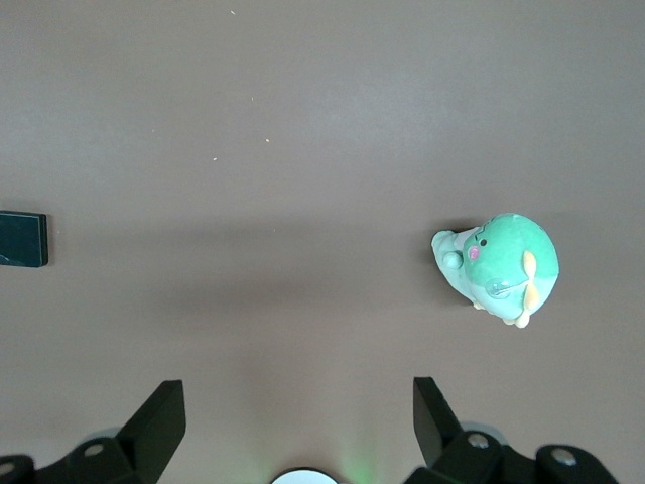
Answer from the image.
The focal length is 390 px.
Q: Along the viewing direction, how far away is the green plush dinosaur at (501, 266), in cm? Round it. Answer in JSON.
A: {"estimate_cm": 43}
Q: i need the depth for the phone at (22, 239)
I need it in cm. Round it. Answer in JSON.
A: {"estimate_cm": 59}
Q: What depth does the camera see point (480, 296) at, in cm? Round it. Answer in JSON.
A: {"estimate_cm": 46}
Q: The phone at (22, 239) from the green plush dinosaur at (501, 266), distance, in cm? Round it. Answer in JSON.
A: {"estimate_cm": 67}
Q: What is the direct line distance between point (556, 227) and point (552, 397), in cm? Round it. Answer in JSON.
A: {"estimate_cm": 29}
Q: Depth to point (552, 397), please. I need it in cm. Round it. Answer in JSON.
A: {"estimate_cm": 65}
